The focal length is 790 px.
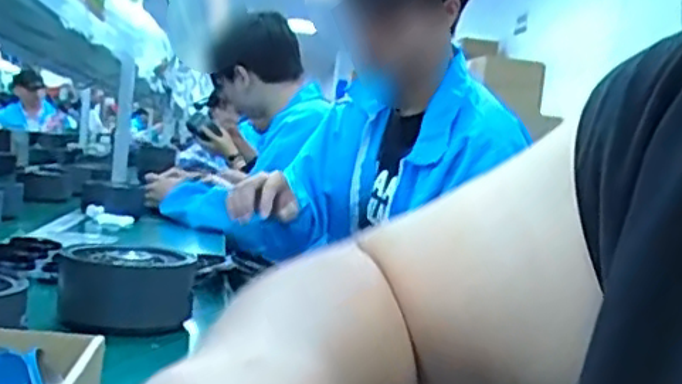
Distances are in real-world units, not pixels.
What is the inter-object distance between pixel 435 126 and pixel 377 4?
223 mm

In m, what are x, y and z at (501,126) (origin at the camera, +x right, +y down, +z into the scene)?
(0.247, -0.101, 1.225)

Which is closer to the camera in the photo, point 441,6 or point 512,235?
point 512,235

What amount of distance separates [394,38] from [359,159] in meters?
0.33

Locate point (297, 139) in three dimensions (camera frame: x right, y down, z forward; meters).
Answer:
(-0.099, -0.118, 1.778)

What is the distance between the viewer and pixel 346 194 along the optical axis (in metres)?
1.49

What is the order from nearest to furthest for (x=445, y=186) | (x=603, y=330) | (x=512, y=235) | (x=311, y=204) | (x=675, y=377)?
(x=675, y=377)
(x=603, y=330)
(x=512, y=235)
(x=445, y=186)
(x=311, y=204)

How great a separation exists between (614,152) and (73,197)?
7.004 feet

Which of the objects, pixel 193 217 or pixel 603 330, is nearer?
pixel 603 330

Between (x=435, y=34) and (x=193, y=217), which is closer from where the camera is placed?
(x=435, y=34)

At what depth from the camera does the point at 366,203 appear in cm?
147.6

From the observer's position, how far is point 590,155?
0.914ft

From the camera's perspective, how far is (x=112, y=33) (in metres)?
2.19

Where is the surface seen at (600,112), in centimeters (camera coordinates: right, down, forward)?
(9.4, -2.9, 28.6)

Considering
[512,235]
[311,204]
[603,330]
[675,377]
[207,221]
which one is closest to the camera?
[675,377]

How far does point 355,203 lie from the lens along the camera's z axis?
4.880 ft

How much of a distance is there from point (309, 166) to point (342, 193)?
8.0 cm

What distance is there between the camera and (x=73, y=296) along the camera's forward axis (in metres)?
0.87

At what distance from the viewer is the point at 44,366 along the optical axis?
0.47m

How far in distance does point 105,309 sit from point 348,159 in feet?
2.43

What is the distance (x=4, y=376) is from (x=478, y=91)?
94.0cm

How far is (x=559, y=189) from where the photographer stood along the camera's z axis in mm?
316

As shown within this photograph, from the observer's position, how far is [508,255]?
31.9cm
